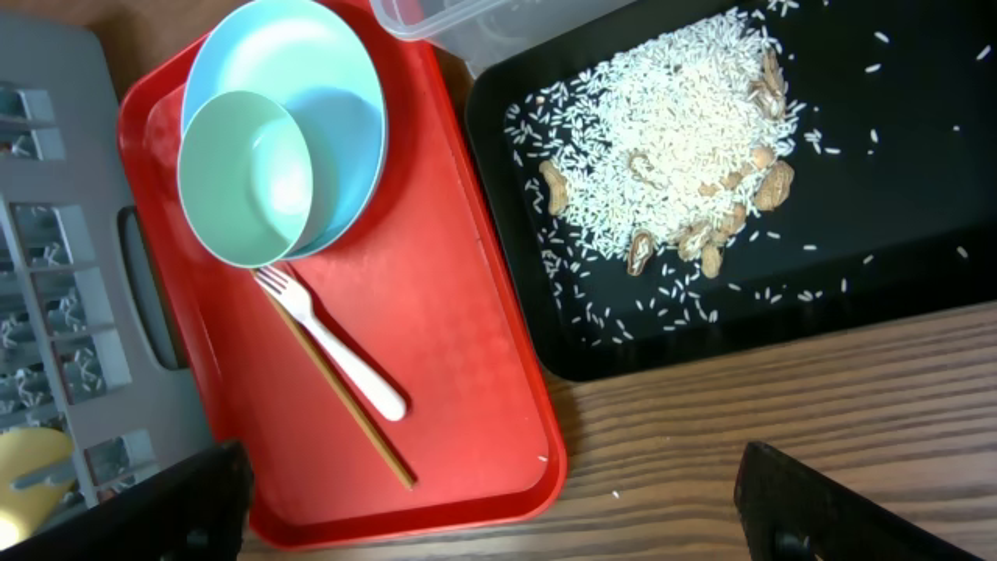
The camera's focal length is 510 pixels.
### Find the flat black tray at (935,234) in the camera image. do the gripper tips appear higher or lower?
The gripper tips are lower in the camera image.

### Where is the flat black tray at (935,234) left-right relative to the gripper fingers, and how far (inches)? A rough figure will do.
Measured sideways from the fingers, the position of the flat black tray at (935,234) is 9 inches to the right.

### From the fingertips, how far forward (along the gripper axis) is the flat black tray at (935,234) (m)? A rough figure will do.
The forward distance from the fingertips along the gripper's pointing direction to the flat black tray at (935,234) is 0.17 metres.

